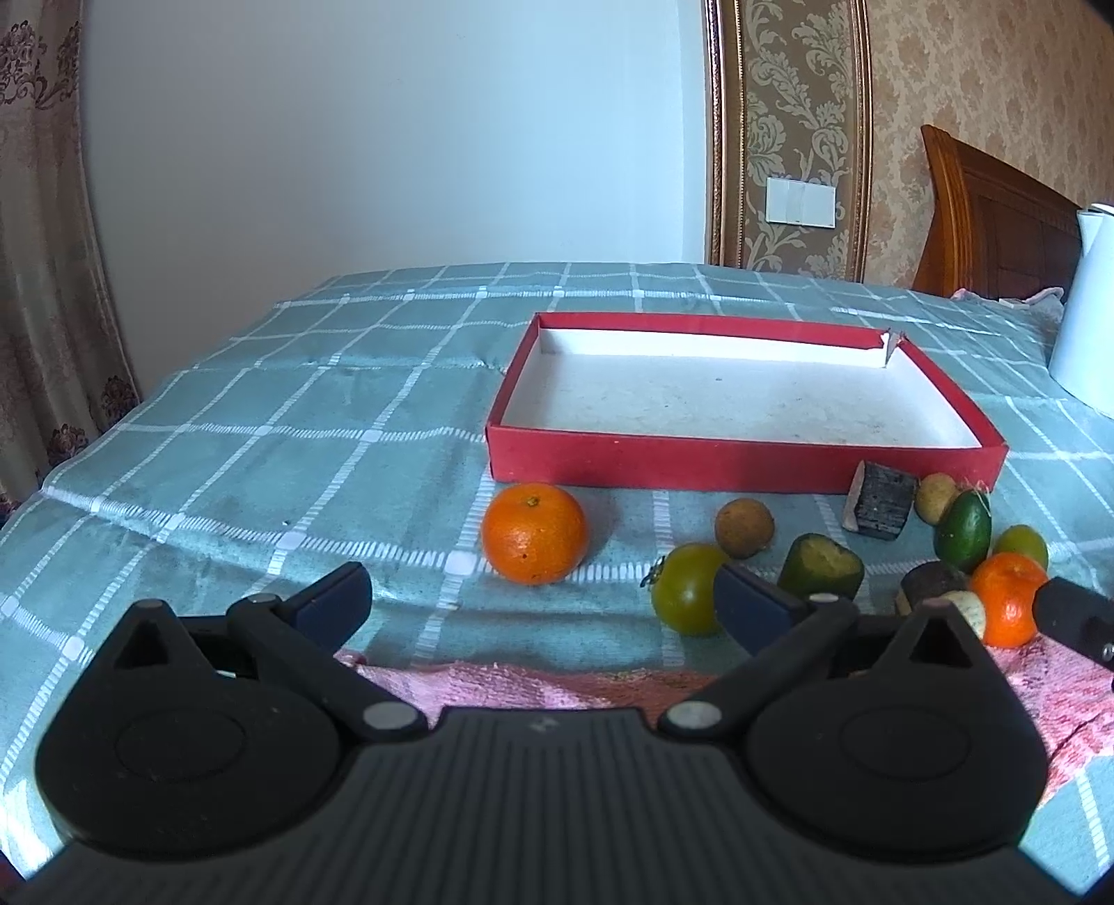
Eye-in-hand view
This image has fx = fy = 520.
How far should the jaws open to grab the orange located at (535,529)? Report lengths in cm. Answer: 4.3 centimeters.
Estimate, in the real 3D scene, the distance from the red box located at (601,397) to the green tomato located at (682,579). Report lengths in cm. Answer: 19.1 centimeters.
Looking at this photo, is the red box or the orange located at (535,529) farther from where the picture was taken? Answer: The red box.
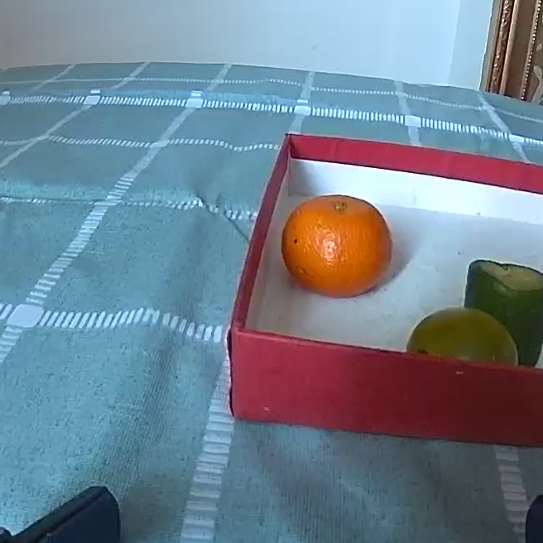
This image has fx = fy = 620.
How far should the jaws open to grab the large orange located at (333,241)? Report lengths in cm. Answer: 4.2 centimeters.
